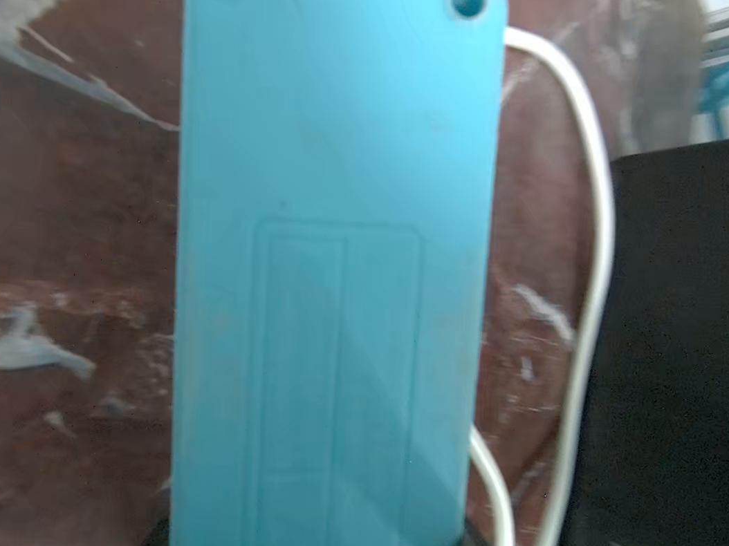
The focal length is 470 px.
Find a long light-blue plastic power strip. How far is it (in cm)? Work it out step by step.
Pixel: (338, 135)
Endpoints: (177, 303), (481, 313)
Size in pixels = sqrt((481 - 177)^2 + (313 - 303)^2) = 304 px
Real size ≈ 4.8 cm
Depth = focal length * real size / size in pixels = 470 * 4.8 / 304 = 7.4 cm
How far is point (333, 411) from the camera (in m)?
0.074
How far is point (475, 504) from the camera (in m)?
0.226
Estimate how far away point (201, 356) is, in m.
0.071
